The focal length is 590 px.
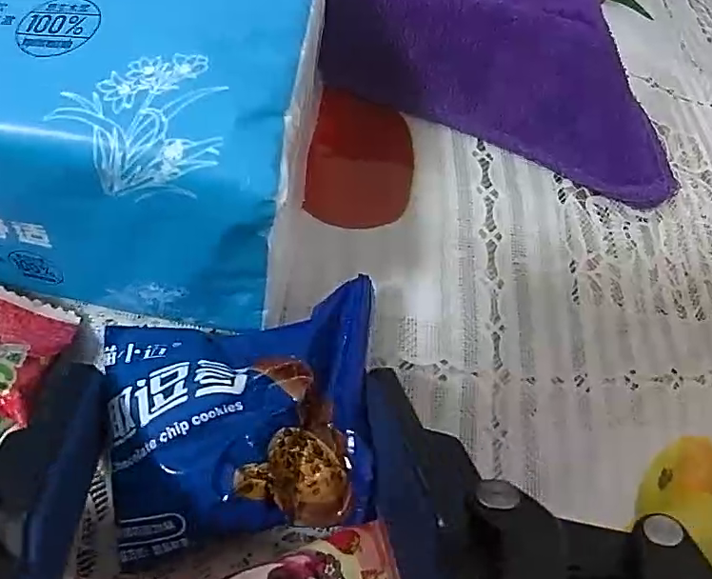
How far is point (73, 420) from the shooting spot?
0.088m

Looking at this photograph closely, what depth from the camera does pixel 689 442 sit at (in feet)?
0.451

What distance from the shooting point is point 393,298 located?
14.4 centimetres

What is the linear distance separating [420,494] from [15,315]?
0.299 ft

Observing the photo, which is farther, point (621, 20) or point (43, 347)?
point (621, 20)

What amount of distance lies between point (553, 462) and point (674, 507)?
0.131 feet

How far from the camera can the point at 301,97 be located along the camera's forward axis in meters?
0.102

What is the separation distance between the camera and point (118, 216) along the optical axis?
95mm

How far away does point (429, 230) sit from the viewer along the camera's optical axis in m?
0.154

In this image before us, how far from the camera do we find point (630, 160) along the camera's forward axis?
0.547ft

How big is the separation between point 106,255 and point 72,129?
0.099ft

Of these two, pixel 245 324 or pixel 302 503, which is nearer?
pixel 302 503

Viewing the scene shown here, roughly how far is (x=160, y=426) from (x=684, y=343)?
0.141m

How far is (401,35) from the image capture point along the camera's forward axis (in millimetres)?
155

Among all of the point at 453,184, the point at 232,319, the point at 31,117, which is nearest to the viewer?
the point at 31,117

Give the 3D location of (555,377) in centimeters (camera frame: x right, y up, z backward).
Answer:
(5.1, -2.2, -14.1)

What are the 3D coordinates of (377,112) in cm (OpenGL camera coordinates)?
(0.7, 5.2, -17.0)

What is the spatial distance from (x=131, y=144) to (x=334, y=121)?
91 millimetres

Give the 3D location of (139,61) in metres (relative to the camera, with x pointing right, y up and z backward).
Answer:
(-0.036, 0.039, -0.089)

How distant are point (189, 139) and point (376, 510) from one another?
73 millimetres

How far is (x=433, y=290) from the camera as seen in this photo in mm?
146

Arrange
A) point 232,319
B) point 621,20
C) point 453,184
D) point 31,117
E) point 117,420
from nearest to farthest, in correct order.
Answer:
1. point 31,117
2. point 117,420
3. point 232,319
4. point 453,184
5. point 621,20

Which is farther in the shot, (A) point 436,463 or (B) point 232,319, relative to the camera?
(B) point 232,319
